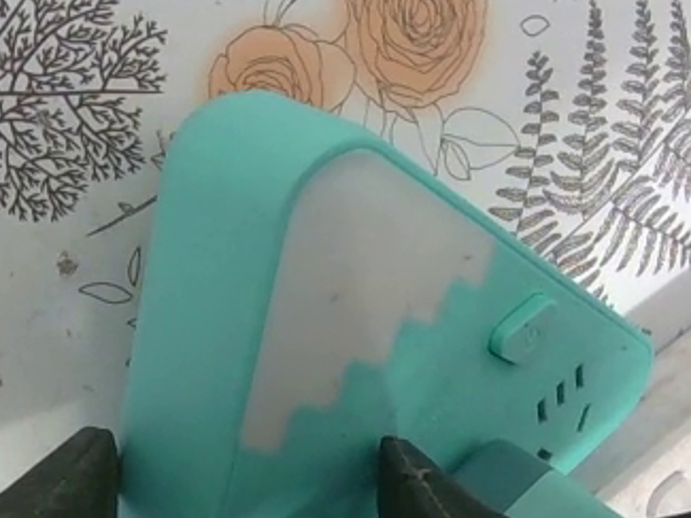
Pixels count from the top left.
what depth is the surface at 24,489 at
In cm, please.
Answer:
Looks like 10.5 centimeters.
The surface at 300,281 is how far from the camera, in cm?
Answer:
Estimated at 12.0 centimeters.
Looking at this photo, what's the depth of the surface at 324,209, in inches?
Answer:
Somewhere near 4.7 inches.
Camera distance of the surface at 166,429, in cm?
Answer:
The surface at 166,429 sits about 12.5 centimeters away.
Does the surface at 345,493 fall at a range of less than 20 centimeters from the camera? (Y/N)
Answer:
Y
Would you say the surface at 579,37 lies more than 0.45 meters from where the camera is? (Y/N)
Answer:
N
